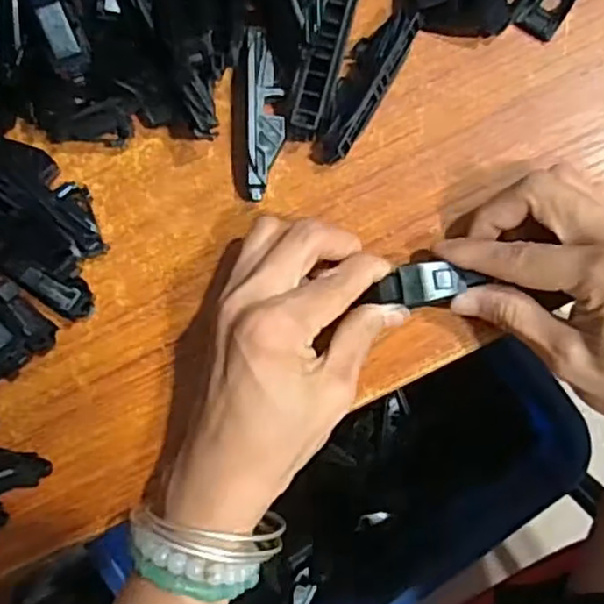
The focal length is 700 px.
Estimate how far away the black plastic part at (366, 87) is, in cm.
32.4
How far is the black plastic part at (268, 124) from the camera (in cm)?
32.4
